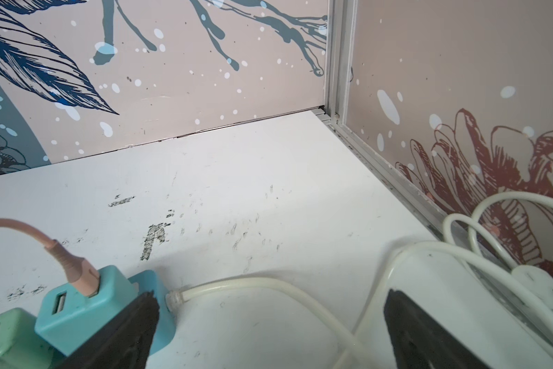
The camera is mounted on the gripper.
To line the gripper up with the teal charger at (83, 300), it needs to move 0.110 m to the left.
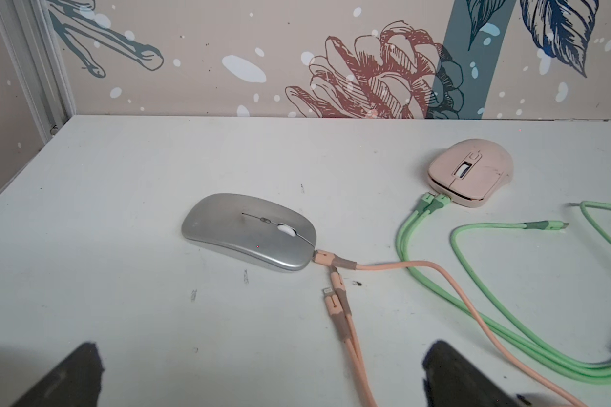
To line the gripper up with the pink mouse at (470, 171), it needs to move 0.199 m to the right.
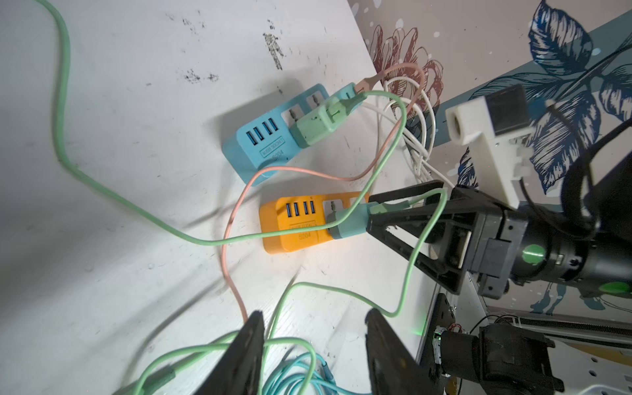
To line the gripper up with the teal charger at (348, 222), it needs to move 0.034 m to the right.
